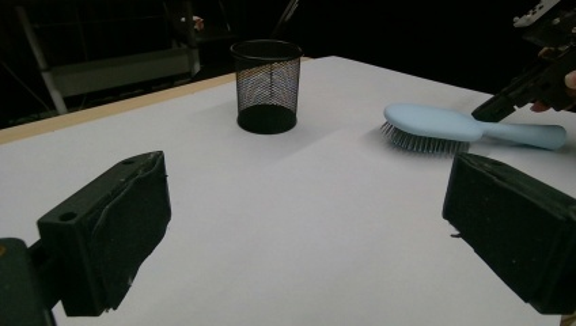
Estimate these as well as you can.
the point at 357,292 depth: 0.203 m
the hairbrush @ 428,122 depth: 0.348 m
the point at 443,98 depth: 0.522 m
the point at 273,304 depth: 0.194 m
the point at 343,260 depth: 0.225 m
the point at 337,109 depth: 0.460 m
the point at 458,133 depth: 0.344 m
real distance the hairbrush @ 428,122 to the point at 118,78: 1.646 m
